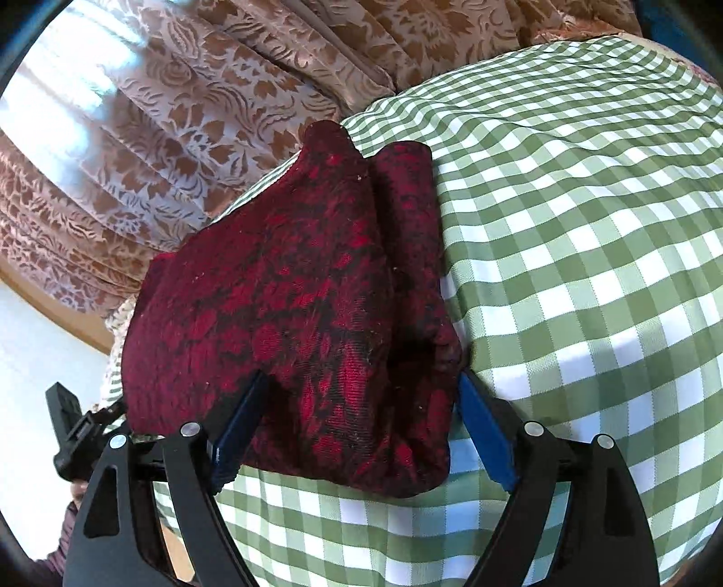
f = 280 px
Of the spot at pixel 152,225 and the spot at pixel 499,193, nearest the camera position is the spot at pixel 499,193.
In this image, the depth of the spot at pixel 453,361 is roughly 10.9 cm.
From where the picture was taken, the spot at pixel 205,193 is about 50.8 cm away.
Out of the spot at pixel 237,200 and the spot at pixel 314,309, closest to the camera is the spot at pixel 314,309.
